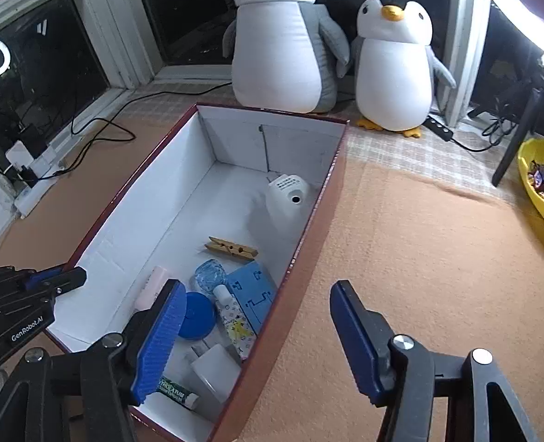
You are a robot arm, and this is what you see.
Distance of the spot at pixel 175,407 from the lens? The camera sees the spot at pixel 175,407 at a depth of 20 centimetres.
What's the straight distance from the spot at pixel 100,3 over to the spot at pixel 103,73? The direct distance between the spot at pixel 100,3 and the spot at pixel 103,73 works out to 20 centimetres.
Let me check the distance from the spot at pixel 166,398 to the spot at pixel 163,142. The estimated distance from the spot at pixel 163,142 to the spot at pixel 166,398 is 26 centimetres.
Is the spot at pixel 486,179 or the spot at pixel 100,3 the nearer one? Checking the spot at pixel 486,179 against the spot at pixel 100,3, the one with less depth is the spot at pixel 486,179.
